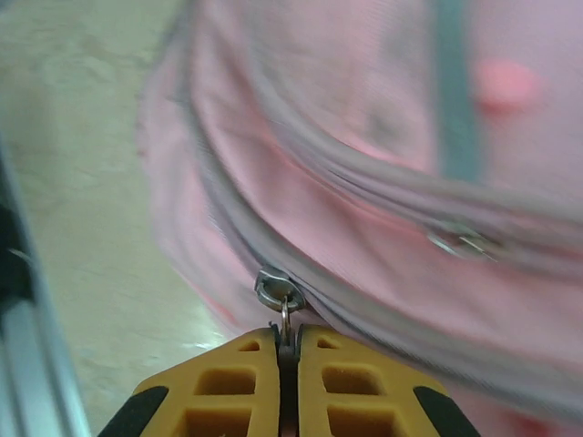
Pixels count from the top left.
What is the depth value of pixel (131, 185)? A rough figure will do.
26 centimetres.
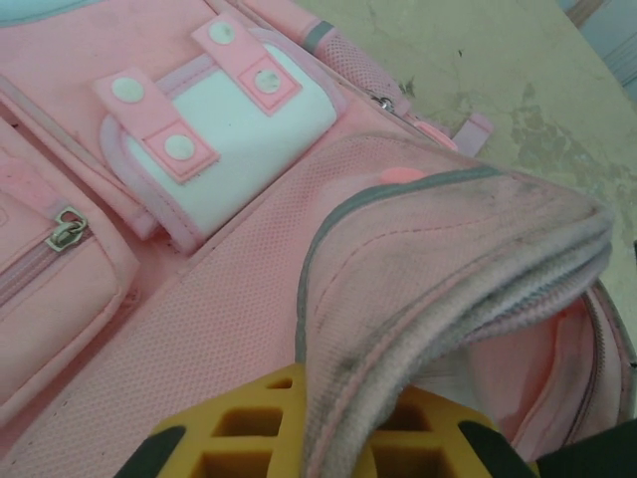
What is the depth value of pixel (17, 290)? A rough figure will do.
14 centimetres.
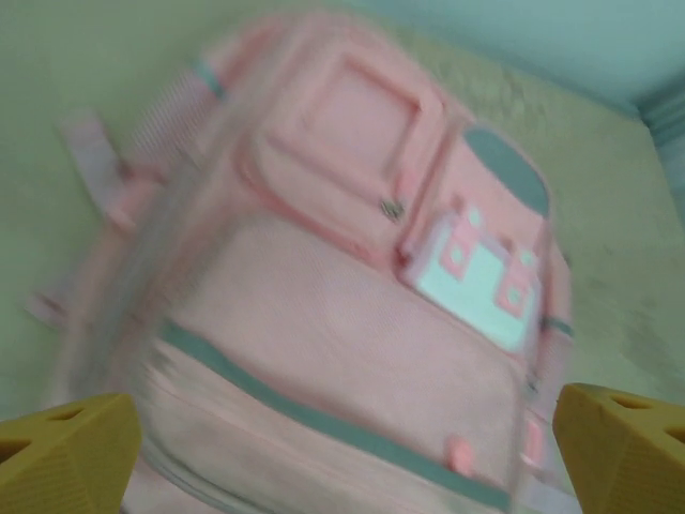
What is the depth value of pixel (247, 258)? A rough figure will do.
23 centimetres.
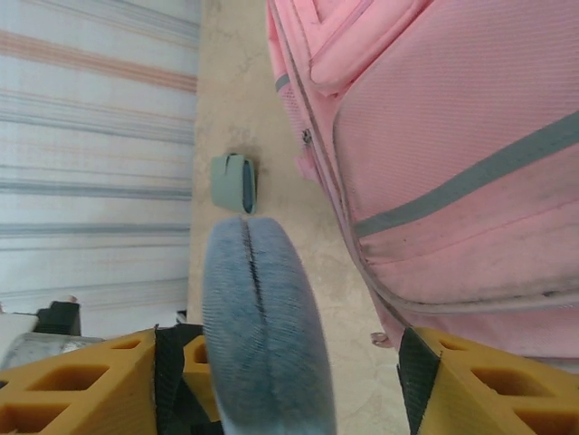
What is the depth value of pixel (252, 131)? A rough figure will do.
48 centimetres.
